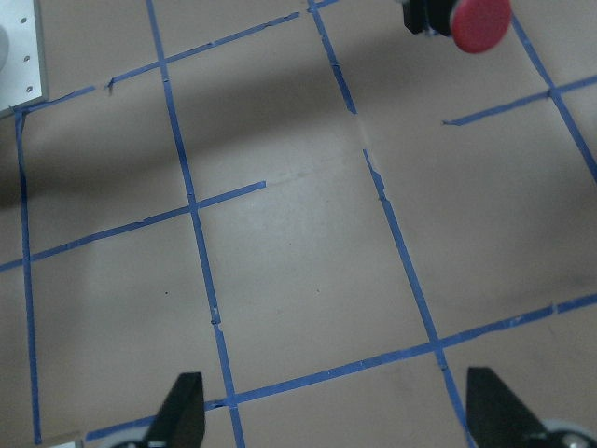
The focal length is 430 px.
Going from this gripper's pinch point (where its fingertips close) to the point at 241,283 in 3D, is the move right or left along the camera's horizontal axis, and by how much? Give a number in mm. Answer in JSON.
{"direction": "left", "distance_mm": 84}

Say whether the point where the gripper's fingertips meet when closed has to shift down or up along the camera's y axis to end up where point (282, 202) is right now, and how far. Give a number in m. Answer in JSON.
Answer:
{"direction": "up", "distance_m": 0.088}

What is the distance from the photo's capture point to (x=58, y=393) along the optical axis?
531 mm

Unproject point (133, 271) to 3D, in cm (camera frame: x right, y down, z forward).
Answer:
(-21.4, 5.9, 56.0)

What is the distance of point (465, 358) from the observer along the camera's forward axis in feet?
1.536

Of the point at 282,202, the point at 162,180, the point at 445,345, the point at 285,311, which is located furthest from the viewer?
the point at 162,180

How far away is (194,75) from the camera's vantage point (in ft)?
2.046

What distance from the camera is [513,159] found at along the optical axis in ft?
1.701

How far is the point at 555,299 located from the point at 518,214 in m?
0.101

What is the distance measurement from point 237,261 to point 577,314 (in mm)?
387

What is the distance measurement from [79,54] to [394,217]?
1.789ft

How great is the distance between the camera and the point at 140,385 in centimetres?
51.8

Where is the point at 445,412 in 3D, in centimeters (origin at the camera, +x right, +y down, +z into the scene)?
(15.4, 19.7, 45.8)

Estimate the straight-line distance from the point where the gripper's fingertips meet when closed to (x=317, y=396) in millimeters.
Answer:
349

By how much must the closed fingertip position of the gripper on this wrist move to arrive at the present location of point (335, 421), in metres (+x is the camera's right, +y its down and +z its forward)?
(0.027, 0.156, 0.312)

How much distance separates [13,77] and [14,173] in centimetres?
15.9

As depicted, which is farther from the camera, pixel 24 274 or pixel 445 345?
pixel 24 274

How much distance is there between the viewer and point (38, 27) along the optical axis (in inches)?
27.52

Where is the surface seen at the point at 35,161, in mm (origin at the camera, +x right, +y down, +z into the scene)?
(-386, -93, 633)

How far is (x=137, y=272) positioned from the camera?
0.559 m

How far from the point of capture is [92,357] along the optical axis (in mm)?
537

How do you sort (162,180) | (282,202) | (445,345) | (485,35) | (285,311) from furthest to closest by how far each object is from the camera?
(162,180), (282,202), (285,311), (445,345), (485,35)

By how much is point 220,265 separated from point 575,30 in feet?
1.775

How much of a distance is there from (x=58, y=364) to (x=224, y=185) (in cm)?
30.6

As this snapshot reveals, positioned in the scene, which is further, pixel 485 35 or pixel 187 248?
pixel 187 248

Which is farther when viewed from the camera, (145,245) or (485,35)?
(145,245)

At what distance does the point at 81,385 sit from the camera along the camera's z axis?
0.529 meters
